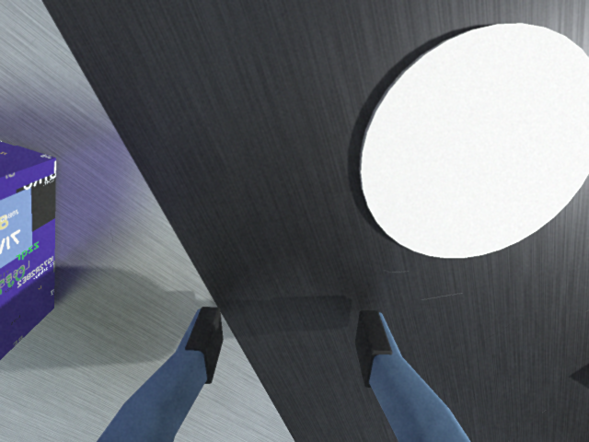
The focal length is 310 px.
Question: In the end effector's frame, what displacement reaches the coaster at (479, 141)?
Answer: 2.7 in right / 3.2 in up / 0.2 in forward

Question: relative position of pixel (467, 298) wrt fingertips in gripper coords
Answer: 3.3 in right / 0.3 in up / 0.4 in forward

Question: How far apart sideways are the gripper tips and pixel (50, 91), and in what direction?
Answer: 3.3 in left

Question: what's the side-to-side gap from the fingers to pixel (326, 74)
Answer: 0.5 in right

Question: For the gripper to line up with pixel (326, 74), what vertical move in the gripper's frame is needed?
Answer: 4.1 in up

